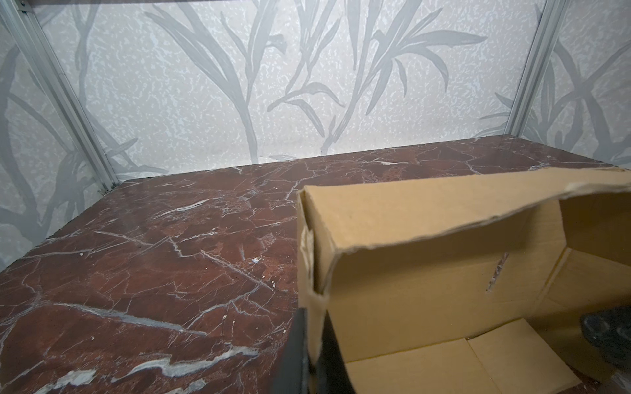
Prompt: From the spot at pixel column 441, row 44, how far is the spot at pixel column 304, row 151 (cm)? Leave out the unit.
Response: 45.0

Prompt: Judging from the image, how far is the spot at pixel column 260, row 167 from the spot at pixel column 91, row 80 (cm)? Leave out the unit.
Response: 42.2

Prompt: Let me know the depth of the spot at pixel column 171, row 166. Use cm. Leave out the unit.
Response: 62.3

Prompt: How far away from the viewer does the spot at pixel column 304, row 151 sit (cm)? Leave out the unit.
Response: 65.8

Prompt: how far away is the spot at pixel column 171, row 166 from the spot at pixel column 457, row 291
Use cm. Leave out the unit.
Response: 70.0

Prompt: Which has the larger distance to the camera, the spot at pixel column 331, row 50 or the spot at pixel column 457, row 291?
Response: spot at pixel column 331, row 50

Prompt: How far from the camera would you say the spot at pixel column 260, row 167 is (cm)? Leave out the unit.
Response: 59.0

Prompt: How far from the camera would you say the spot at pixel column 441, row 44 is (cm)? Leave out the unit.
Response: 58.7

